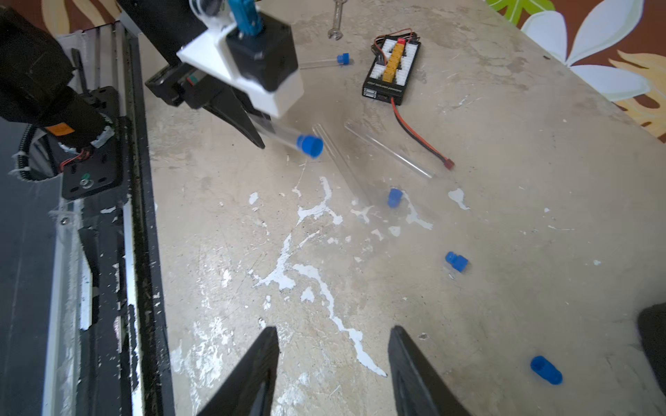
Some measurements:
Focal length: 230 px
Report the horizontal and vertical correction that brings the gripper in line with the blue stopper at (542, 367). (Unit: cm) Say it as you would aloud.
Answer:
twenty centimetres right, fourteen centimetres down
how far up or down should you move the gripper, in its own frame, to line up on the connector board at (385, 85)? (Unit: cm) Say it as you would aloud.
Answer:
eight centimetres up
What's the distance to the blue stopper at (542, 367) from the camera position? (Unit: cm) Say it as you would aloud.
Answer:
twenty-two centimetres
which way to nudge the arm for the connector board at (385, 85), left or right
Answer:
right
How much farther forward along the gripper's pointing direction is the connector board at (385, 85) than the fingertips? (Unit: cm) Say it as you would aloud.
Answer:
thirty-five centimetres
